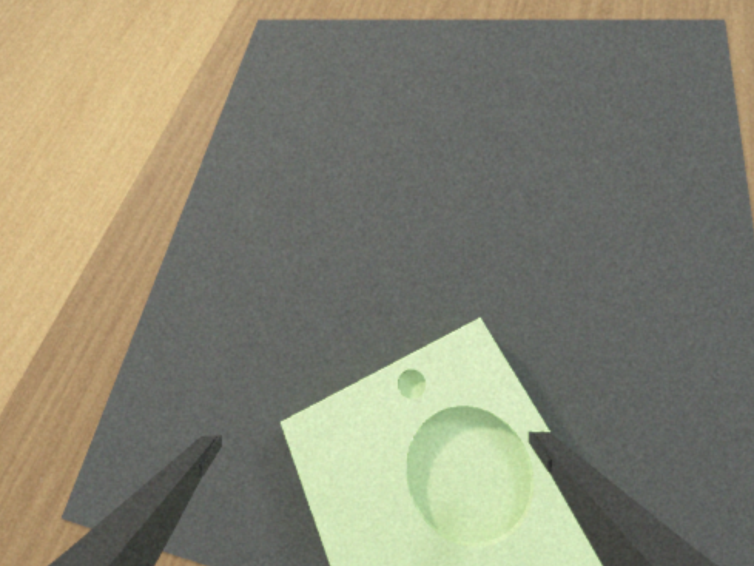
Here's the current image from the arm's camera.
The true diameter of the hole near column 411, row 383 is 12 mm.
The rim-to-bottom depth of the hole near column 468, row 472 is 7 mm.
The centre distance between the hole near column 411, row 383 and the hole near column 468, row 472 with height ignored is 39 mm.
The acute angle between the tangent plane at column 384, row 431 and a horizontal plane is 0 deg.
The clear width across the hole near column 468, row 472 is 49 mm.
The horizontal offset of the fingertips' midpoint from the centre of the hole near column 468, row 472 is 34 mm.
